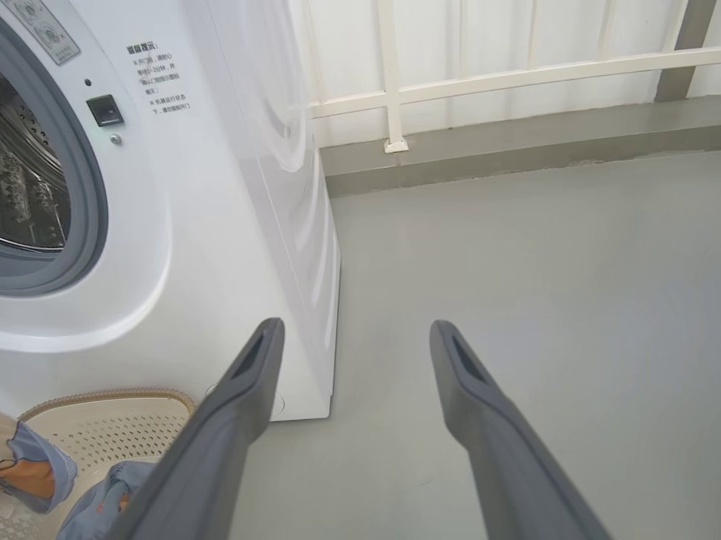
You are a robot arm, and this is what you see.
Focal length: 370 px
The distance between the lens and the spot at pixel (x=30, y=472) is 28 cm.
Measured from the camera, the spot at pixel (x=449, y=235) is 85 cm away.
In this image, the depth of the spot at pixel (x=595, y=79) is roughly 106 cm.
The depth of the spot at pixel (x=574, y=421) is 48 cm.
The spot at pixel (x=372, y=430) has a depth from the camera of 51 cm.
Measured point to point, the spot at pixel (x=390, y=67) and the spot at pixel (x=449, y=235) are 46 cm apart.
